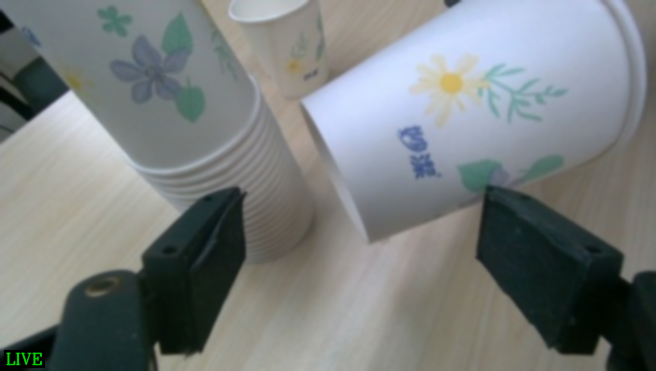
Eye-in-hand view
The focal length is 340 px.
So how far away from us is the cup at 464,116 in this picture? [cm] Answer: 9.0
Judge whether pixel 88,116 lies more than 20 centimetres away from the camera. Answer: Yes
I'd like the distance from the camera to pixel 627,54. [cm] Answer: 8.5
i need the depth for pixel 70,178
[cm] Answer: 31.5
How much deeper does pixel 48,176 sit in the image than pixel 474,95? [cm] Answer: 23.4
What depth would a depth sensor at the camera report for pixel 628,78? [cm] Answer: 8.7
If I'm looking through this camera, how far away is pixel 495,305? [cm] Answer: 17.3
